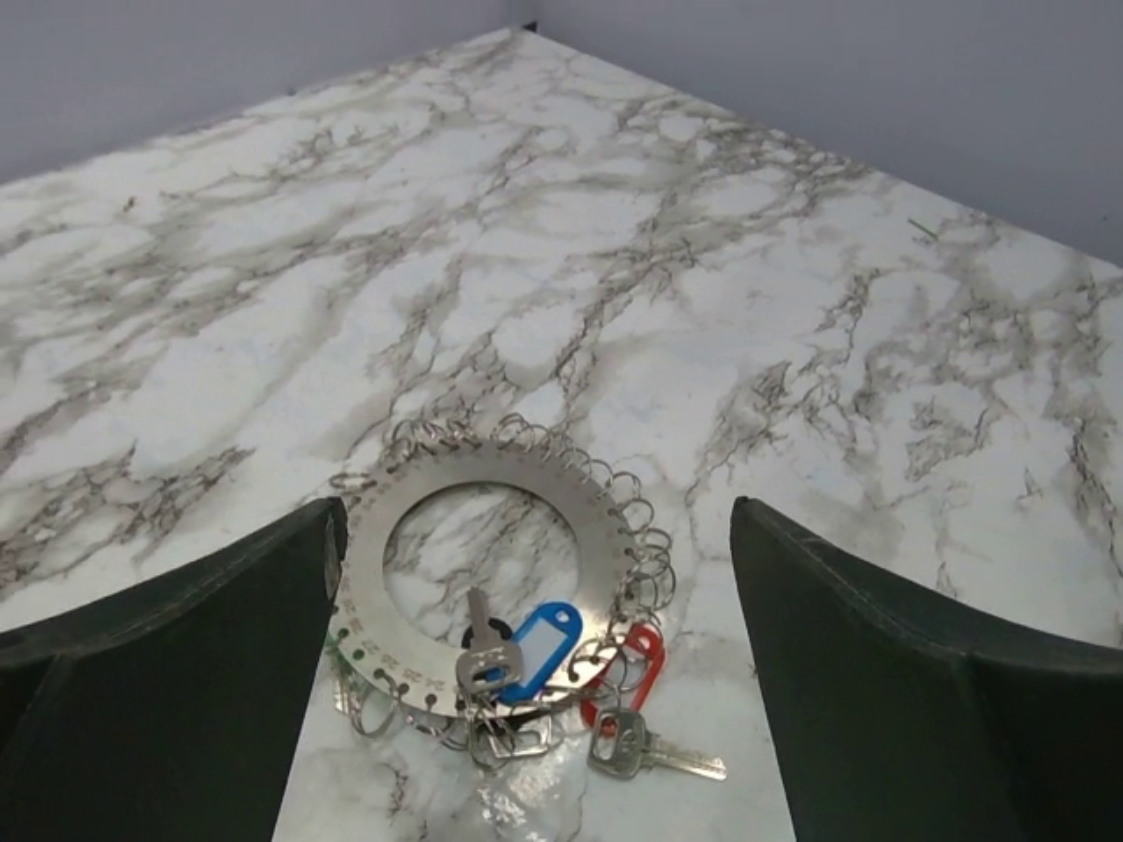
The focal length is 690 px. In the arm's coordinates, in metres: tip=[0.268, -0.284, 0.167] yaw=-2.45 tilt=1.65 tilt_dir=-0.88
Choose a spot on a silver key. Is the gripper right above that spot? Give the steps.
Silver key: at (622, 749)
Spot straight below the gripper: (521, 759)
Offset right in the image ≈ 0.037 m
Offset up in the image ≈ 0.003 m
Image right, in the arm's axes = (cos(yaw), sin(yaw)) = (cos(-2.45), sin(-2.45)) = (-0.770, -0.638)
Image up, in the arm's axes = (-sin(yaw), cos(yaw)) = (0.638, -0.770)
Move = offset right × image right + offset up × image up = 0.037 × (-0.770, -0.638) + 0.003 × (0.638, -0.770) = (-0.027, -0.026) m
Goal = tip + move = (0.268, -0.284) + (-0.027, -0.026) = (0.241, -0.310) m
Distance to move = √((-0.027)² + (-0.026)²) = 0.037 m
Lined up (within 0.02 m)? 0.037 ≥ 0.02, so no
